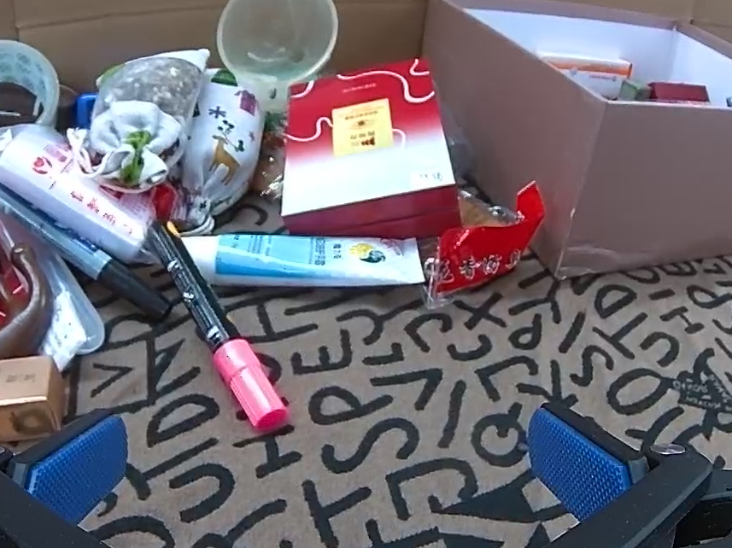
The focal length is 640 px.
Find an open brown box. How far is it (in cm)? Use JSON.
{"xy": [628, 142], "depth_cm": 32.9}
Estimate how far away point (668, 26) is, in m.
0.587
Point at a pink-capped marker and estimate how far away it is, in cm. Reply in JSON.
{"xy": [219, 334], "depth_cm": 30.0}
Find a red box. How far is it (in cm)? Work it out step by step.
Location: (367, 146)
Endpoints: (285, 163), (446, 145)
Apparent size = sqrt((446 - 285)^2 + (163 - 145)^2) = 162 px
Real size ≈ 10.0 cm
Distance from the camera = focal length * real size / apparent size = 640 * 10.0 / 162 = 39.5 cm
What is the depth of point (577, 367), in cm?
31.7
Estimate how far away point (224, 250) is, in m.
0.354
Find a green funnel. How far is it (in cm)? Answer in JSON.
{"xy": [278, 25], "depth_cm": 46.8}
